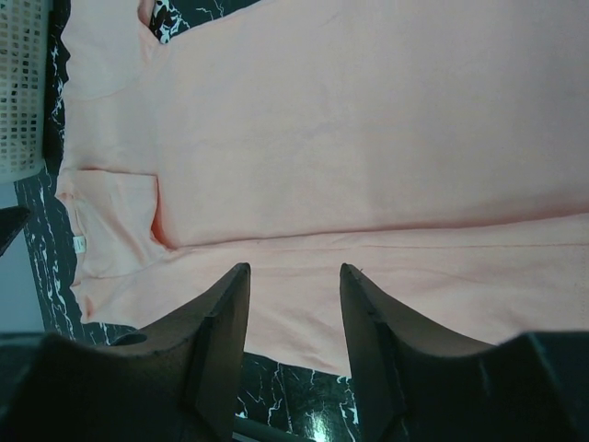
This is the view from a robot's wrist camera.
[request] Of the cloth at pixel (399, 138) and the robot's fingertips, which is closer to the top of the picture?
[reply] The cloth at pixel (399, 138)
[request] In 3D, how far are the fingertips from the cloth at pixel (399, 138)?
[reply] Approximately 0.155 m
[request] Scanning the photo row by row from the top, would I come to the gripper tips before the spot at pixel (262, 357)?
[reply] Yes
